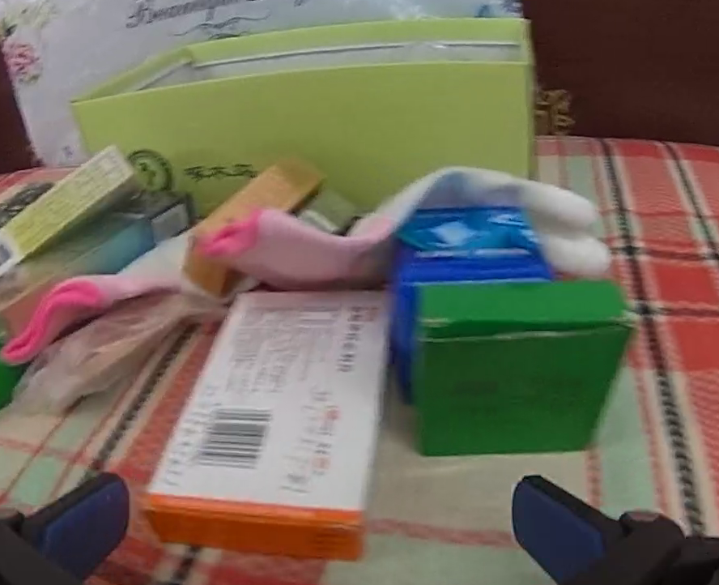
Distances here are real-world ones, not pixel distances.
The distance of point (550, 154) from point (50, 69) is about 46.0 centimetres.
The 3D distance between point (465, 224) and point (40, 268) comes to 19.9 centimetres.
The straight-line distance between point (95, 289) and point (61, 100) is 41.1 centimetres.
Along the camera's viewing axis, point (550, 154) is 40.1 centimetres out.
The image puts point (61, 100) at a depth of 52.3 centimetres.
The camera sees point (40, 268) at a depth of 26.3 centimetres.
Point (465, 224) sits 21.8 centimetres from the camera.
